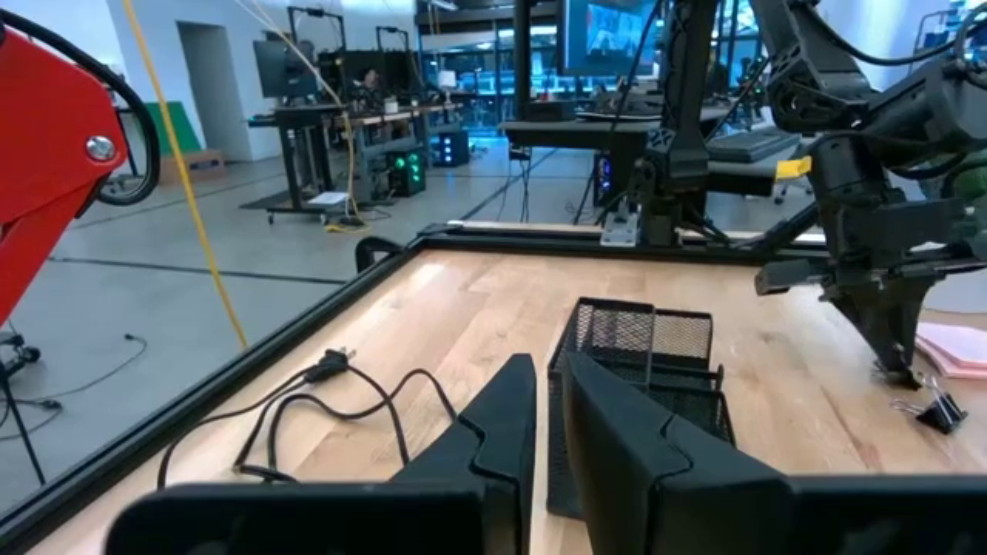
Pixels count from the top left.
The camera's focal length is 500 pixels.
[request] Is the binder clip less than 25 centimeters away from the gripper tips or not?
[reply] No
